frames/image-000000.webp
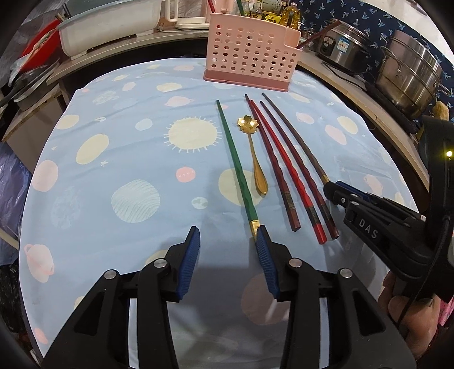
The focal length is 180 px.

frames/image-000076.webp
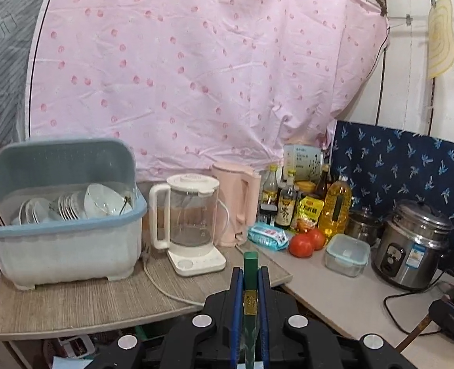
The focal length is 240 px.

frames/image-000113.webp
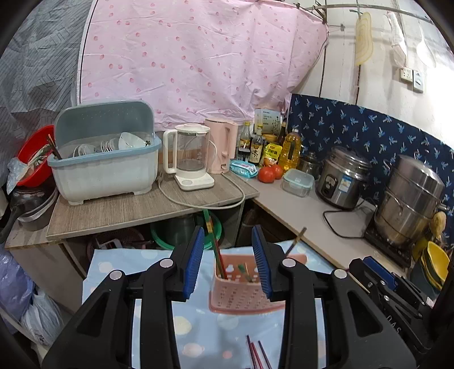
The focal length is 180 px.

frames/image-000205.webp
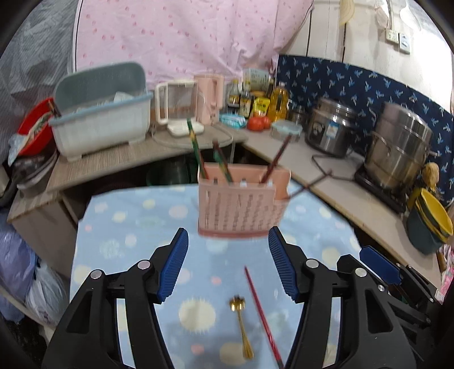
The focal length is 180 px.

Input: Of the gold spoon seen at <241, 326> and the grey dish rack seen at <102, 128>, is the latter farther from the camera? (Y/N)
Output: Y
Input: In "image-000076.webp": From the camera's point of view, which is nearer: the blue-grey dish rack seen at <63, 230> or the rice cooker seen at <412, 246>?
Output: the blue-grey dish rack
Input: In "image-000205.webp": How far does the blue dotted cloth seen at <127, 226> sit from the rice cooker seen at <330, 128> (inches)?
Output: around 33.2 inches
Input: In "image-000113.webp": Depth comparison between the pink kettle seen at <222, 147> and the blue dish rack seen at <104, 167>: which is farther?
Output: the pink kettle
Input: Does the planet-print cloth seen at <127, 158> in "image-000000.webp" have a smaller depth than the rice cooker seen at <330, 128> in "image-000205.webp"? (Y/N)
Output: Y
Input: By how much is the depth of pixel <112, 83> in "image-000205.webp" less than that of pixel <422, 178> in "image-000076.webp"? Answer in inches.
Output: 8.4 inches
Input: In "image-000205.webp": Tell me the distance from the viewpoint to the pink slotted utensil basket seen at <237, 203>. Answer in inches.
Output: around 12.5 inches
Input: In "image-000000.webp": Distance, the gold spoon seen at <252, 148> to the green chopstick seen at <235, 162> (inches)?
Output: around 1.3 inches
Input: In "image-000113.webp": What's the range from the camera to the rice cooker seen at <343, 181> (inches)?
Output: around 25.6 inches
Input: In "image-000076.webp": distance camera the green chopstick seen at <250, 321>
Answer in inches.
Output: around 4.2 inches
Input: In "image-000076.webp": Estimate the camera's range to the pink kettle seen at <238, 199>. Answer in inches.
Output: around 27.6 inches
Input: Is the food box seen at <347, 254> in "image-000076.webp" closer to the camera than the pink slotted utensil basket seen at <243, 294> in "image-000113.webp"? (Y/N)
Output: N
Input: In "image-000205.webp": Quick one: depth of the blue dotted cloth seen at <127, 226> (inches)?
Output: around 14.0 inches
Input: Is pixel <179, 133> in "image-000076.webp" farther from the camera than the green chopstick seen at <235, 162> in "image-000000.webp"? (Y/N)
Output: Y
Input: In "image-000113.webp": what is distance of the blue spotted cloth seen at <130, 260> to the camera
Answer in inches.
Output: around 15.0 inches
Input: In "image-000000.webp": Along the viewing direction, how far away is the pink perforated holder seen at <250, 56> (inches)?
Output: around 10.3 inches
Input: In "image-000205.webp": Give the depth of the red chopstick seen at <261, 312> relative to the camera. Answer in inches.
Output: around 9.3 inches
